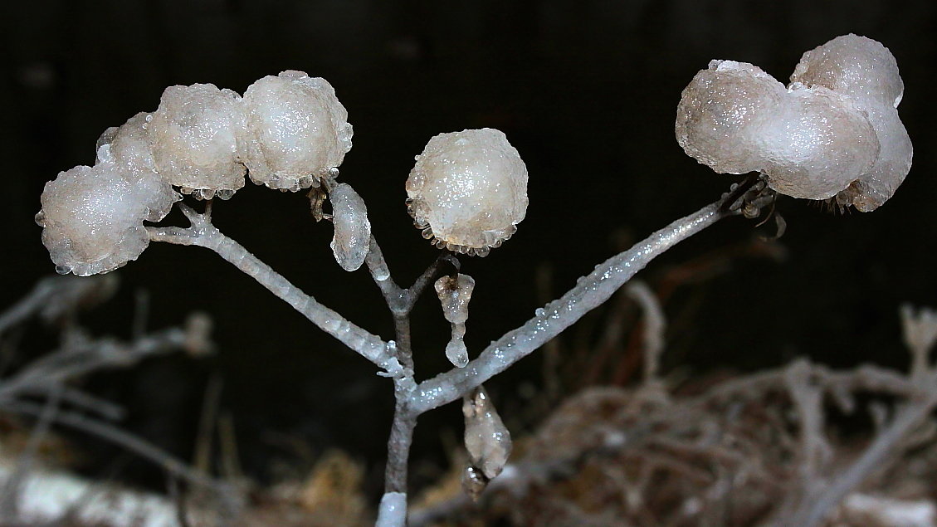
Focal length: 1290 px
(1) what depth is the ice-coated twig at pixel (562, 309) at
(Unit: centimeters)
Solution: 19.0
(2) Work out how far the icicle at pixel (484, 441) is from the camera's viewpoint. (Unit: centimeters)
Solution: 20.2
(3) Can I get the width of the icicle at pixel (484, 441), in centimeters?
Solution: 0.7
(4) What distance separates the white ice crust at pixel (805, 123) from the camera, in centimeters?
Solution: 17.6
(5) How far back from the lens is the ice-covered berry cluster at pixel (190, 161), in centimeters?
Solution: 17.7
